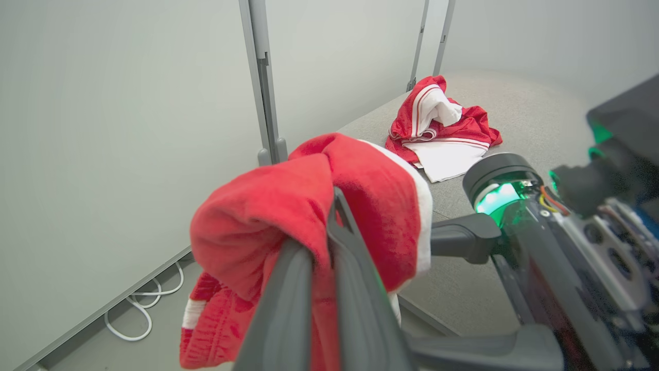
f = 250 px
- whats closer to the camera the spot at pixel <525, 179> or the spot at pixel <399, 206>
Answer in a sentence.
- The spot at pixel <399, 206> is nearer the lens.
- Could you estimate how far the spot at pixel <512, 191> is from the camera, in cm? Tell me briefly.
- Roughly 13.7 cm from the viewpoint.
- what's the real distance the spot at pixel <525, 179> to the spot at pixel <110, 215>
Answer in cm. Tell me briefly.
- roughly 66.4 cm
- Assess if the spot at pixel <110, 215> is at a larger distance from the camera than the spot at pixel <275, 82>.
- Nope.
- how far away is the spot at pixel <420, 149> from the spot at pixel <512, 191>
Answer in cm. Answer in a sentence.
- It's about 35.4 cm.
- I'm trying to figure out if the spot at pixel <420, 149> or the spot at pixel <453, 245> is closer to the camera. Which? Tell me briefly.
- The spot at pixel <453, 245>, by the look of it.
- how far is the spot at pixel <275, 82> from the spot at pixel <453, 245> in real life
Answer in cm. Tell me briefly.
- ~70.8 cm
